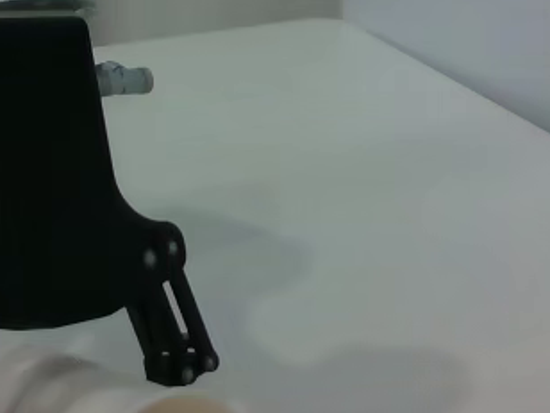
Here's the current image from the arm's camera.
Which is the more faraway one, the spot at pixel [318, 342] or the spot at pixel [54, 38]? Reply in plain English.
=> Comparing the spot at pixel [54, 38] and the spot at pixel [318, 342], the more distant object is the spot at pixel [318, 342].
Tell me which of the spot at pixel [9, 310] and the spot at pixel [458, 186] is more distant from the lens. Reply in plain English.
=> As for the spot at pixel [9, 310] and the spot at pixel [458, 186], the farther away is the spot at pixel [458, 186].
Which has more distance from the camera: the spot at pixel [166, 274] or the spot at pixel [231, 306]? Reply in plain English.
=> Given the spot at pixel [231, 306] and the spot at pixel [166, 274], the farther one from the lens is the spot at pixel [231, 306].
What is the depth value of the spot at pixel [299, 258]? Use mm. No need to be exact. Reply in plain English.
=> The spot at pixel [299, 258] has a depth from the camera of 529 mm.
